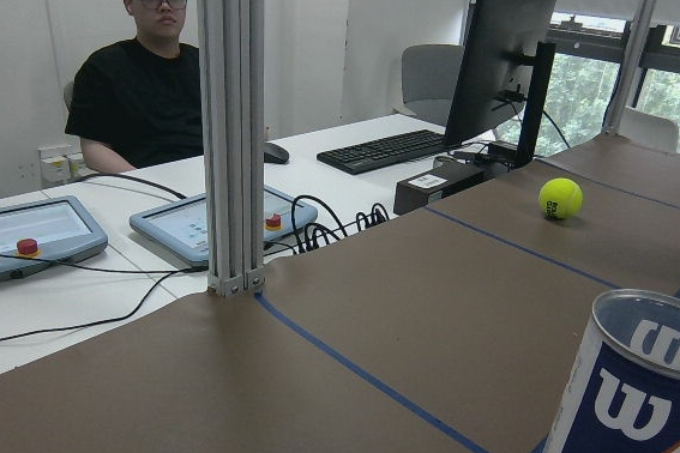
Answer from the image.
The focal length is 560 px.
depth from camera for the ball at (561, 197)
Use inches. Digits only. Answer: 36.3
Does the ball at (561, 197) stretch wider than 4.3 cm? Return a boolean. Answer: true
